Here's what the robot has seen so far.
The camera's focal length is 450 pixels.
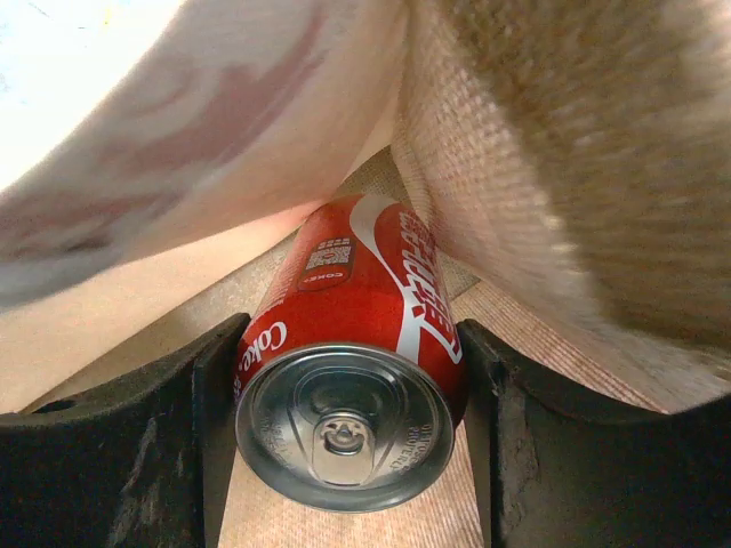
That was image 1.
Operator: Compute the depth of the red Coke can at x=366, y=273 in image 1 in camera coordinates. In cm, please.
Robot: around 12.0 cm
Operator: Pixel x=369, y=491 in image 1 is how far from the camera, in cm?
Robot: around 11.6 cm
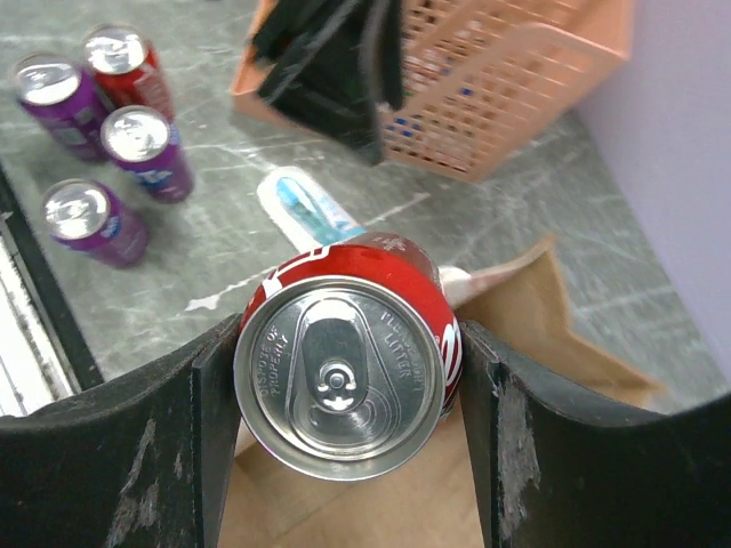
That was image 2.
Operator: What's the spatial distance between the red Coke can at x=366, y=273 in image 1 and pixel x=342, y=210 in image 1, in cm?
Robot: around 4.7 cm
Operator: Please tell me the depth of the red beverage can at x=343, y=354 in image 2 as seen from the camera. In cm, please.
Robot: around 11.3 cm
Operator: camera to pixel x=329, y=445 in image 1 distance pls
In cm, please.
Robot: around 10.9 cm
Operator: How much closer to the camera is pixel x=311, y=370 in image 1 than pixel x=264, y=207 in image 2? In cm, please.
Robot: 43.2 cm
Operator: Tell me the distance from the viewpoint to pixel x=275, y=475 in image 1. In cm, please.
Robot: around 11.3 cm
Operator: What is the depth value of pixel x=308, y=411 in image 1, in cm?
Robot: around 10.7 cm
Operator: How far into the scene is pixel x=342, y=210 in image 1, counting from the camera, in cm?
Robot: around 16.1 cm
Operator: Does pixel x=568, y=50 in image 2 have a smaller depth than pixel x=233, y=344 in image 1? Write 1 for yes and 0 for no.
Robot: 0
